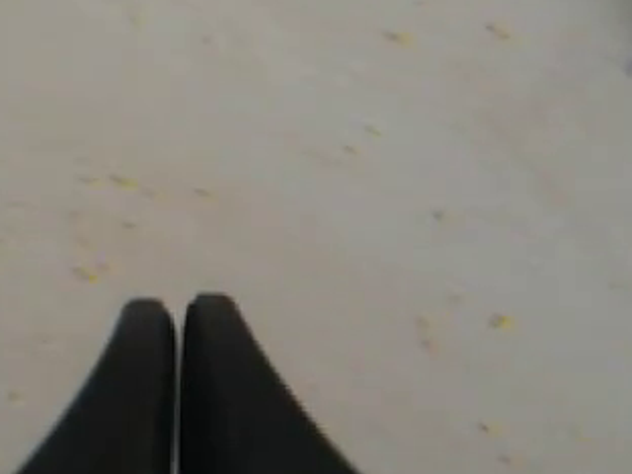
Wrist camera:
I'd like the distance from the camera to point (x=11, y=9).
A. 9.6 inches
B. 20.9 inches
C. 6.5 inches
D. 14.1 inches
A.
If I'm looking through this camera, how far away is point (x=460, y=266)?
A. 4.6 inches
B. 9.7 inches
B.
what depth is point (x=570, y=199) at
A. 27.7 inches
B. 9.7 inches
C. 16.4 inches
B.
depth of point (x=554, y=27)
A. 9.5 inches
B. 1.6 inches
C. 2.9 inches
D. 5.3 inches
A.
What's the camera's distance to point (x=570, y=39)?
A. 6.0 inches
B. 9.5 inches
B.
